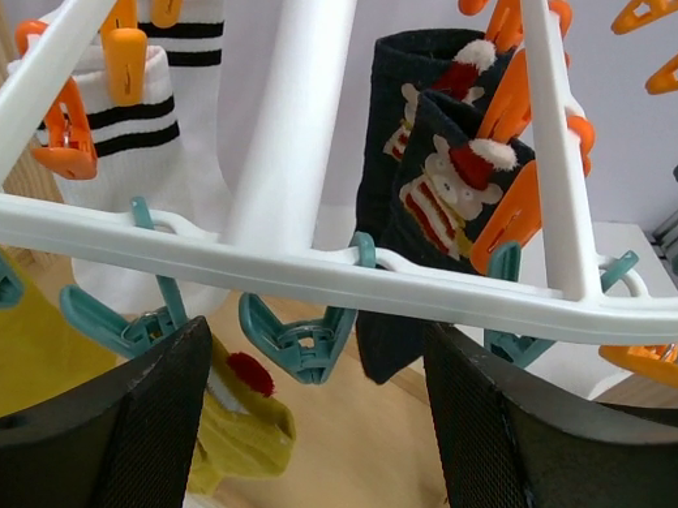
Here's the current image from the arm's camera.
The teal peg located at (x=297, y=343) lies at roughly 16.0 centimeters from the camera.
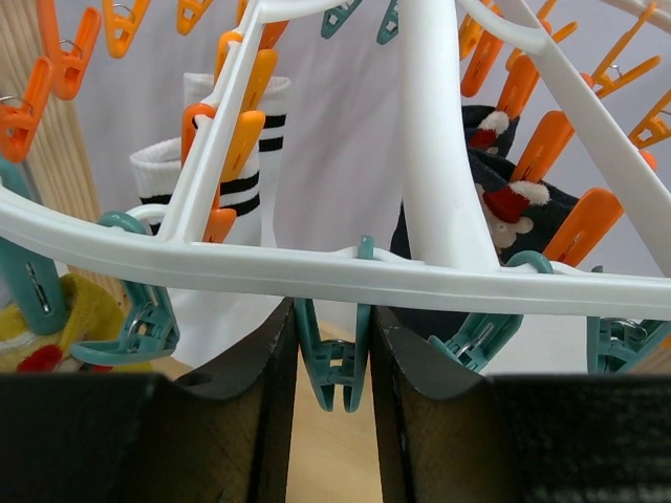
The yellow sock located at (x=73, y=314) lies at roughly 17.0 centimeters from the camera.
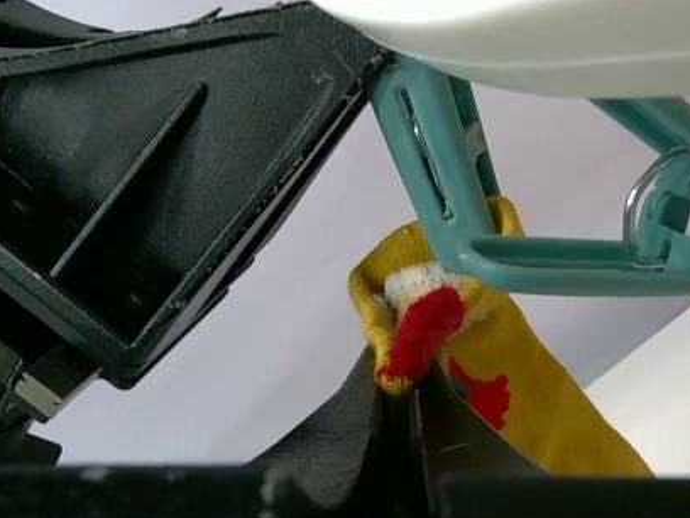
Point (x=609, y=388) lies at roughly 53.4 centimeters from the camera.
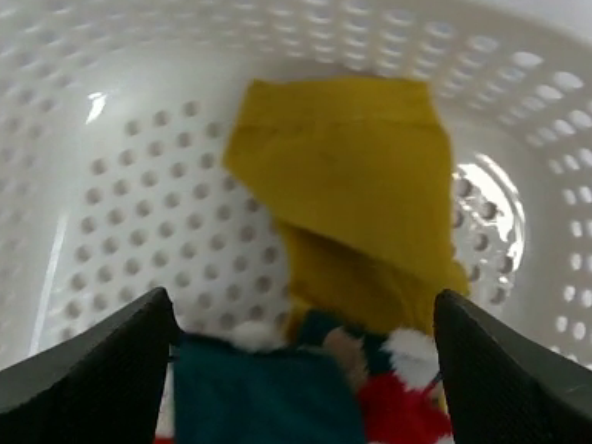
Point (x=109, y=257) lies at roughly 23.9 centimeters from the camera.
